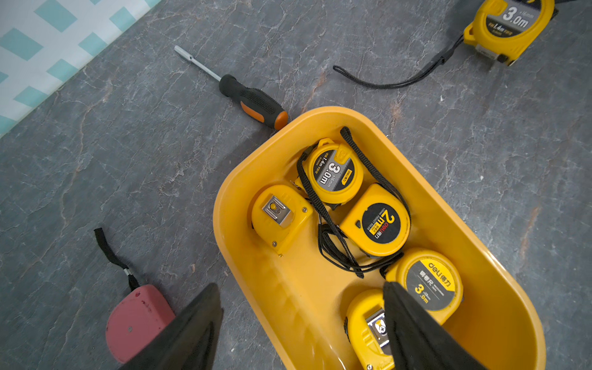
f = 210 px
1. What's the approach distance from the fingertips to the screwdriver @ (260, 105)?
17.9 cm.
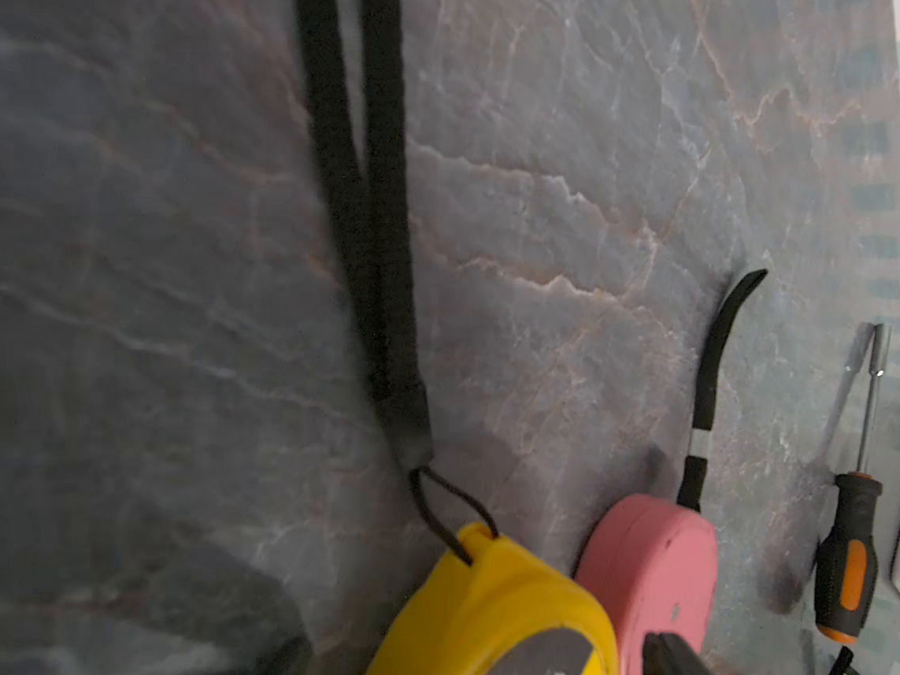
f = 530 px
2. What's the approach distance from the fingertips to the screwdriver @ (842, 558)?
18.1 cm.
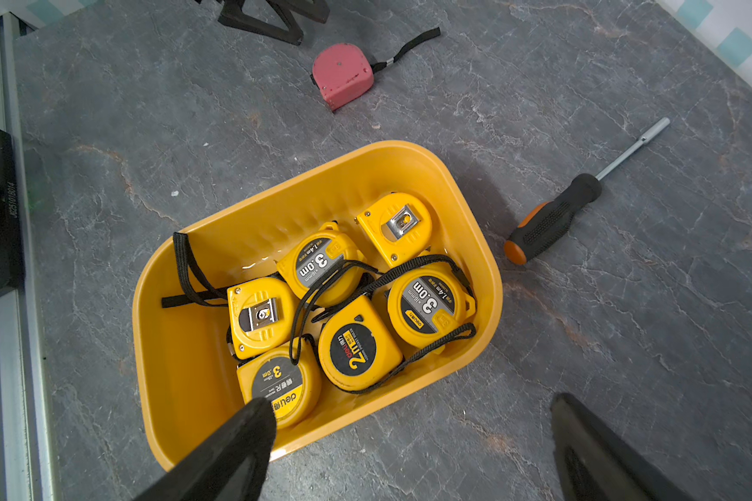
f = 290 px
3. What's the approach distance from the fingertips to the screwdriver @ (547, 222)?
15.8 cm.
